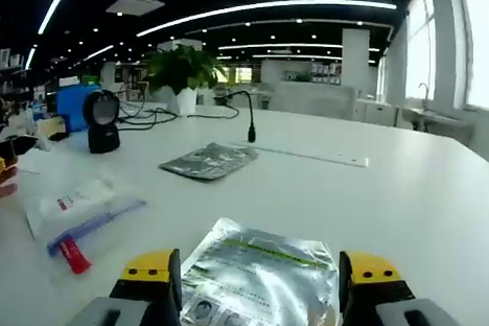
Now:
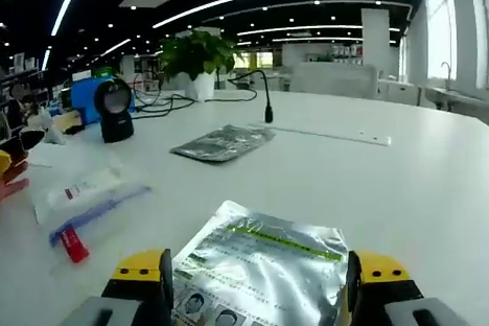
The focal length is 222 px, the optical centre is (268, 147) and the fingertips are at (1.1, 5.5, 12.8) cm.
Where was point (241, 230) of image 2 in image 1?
[238, 244]
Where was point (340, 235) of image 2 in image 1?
[326, 248]
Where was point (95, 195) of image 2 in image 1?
[90, 207]
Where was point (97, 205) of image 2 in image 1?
[94, 217]
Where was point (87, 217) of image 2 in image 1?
[85, 229]
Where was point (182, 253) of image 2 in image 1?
[184, 265]
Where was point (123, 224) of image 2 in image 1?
[122, 237]
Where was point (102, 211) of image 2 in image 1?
[101, 223]
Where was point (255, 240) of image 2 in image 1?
[251, 253]
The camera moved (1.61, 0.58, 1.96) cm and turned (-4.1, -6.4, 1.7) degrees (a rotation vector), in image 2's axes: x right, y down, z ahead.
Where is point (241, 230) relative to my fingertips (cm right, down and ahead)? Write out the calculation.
In image 1: (238, 244)
Lens distortion: small
With the camera's turn undone = (238, 244) rotated by (4.1, 6.4, -1.7) degrees = (266, 225)
Shift in x = 266 - 241 = 25 px
Pixels from centre = 266 - 268 = -2 px
Depth = (focal length × move right - pixels from centre × move ahead) / shift = (222 × 1.61 - (-2) × 1.96) / 25 = (357.42 - (-3.92)) / 25 = 361.34 / 25 = 14.5 cm
Right of the camera ≈ -1.8 cm
Down from the camera ≈ 5.7 cm
Offset = (right, down, depth) - fingertips = (-1.8, 5.7, 14.5) - (1.1, 5.5, 12.8) = (-2.9, 0.2, 1.7) cm
Would the fingertips close on that exact spot? no
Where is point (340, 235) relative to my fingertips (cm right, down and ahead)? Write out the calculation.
In image 1: (326, 248)
Lens distortion: significant, but it mostly cancels in the depth
With the camera's turn undone = (326, 248) rotated by (4.1, 6.4, -1.7) degrees = (354, 231)
Shift in x = 354 - 340 = 14 px
Pixels from centre = 354 - 268 = 86 px
Depth = (focal length × move right - pixels from centre × move ahead) / shift = (222 × 1.61 - 86 × 1.96) / 14 = (357.42 - 168.56) / 14 = 188.86 / 14 = 13.5 cm
Right of the camera ≈ 4.8 cm
Down from the camera ≈ 5.9 cm
Offset = (right, down, depth) - fingertips = (4.8, 5.9, 13.5) - (1.1, 5.5, 12.8) = (3.7, 0.4, 0.7) cm
Would the fingertips close on that exact spot? maybe
